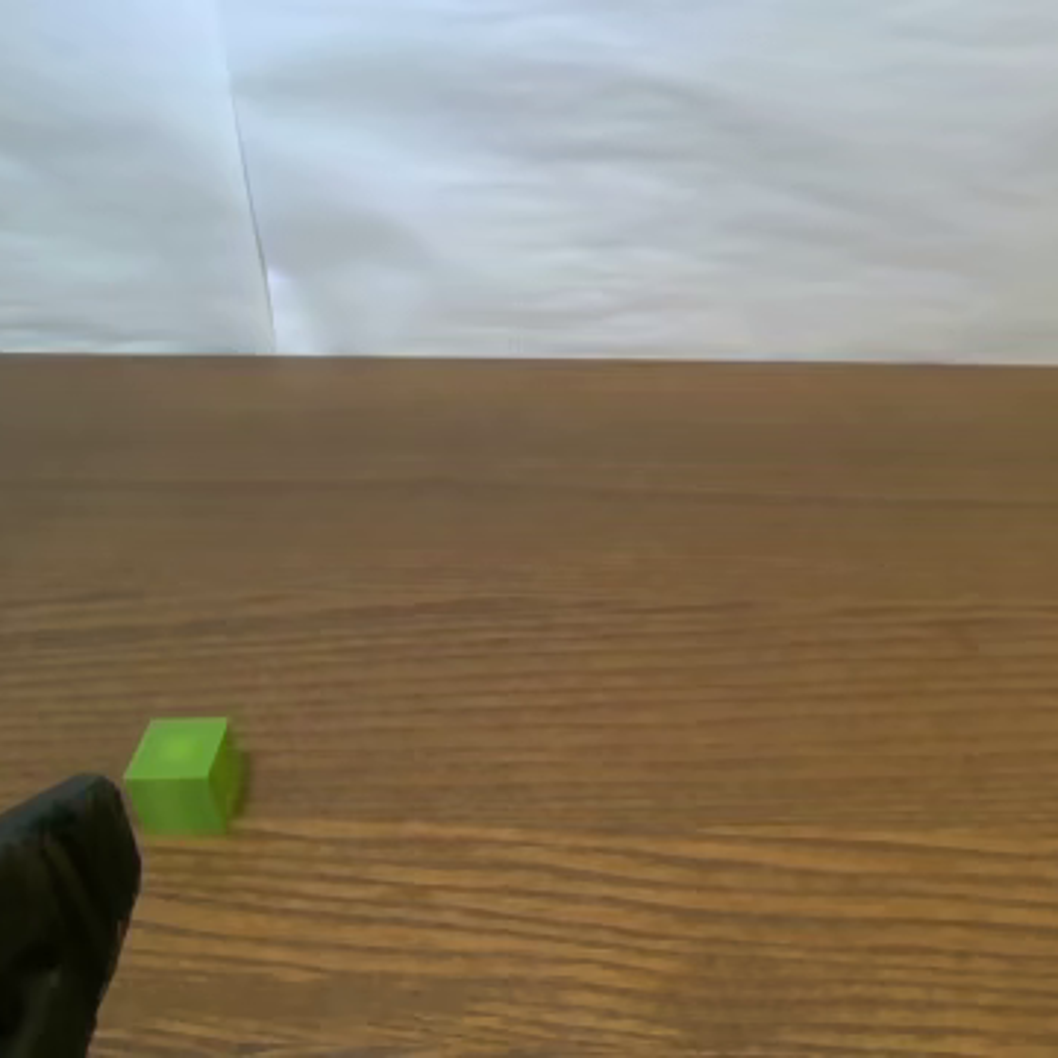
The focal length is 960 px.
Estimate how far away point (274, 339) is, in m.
0.625
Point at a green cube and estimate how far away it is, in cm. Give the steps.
Pixel: (186, 765)
Edge pixels: (183, 721), (183, 833)
Apparent size = 833 - 721 = 112 px
Actual size: about 3.5 cm
Distance from the camera = focal length * actual size / apparent size = 960 * 3.5 / 112 = 30.0 cm
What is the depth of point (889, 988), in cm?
26.3
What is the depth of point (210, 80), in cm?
53.8
